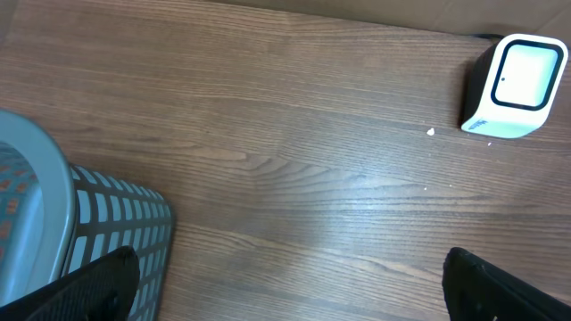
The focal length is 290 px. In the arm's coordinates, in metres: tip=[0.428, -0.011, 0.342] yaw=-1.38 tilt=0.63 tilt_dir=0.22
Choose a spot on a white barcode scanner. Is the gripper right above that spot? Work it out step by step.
White barcode scanner: pixel (518, 68)
Going straight down, the gripper lands at: (290, 223)
Offset right in the picture ≈ 0.297 m
Offset up in the picture ≈ 0.205 m
Picture right, in the arm's axes = (cos(yaw), sin(yaw)) = (cos(-1.38), sin(-1.38)) = (0.190, -0.982)
Picture up, in the arm's axes = (-sin(yaw), cos(yaw)) = (0.982, 0.190)
Move = offset right * picture right + offset up * picture up = 0.297 * (0.190, -0.982) + 0.205 * (0.982, 0.190) = (0.258, -0.253) m
New position = tip + move = (0.428, -0.011) + (0.258, -0.253) = (0.686, -0.264) m
Length of the move = sqrt(0.258^2 + (-0.253)^2) = 0.361 m
Lined up (within 0.02 m)? 0.361 >= 0.02, so no
